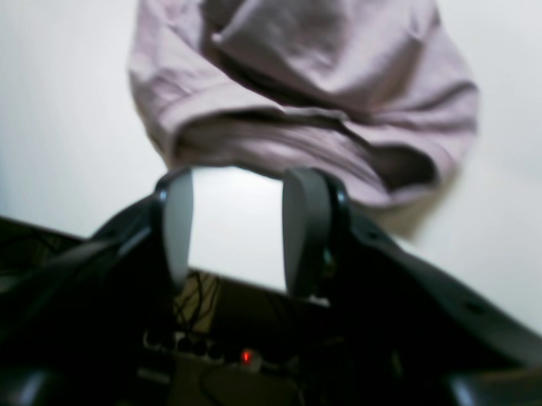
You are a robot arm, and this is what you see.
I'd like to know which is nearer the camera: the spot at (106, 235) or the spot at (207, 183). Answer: the spot at (106, 235)
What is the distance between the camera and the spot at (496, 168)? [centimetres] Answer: 22.7 cm
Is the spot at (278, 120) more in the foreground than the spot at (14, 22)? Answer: yes
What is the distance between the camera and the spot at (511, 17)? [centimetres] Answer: 27.9 cm
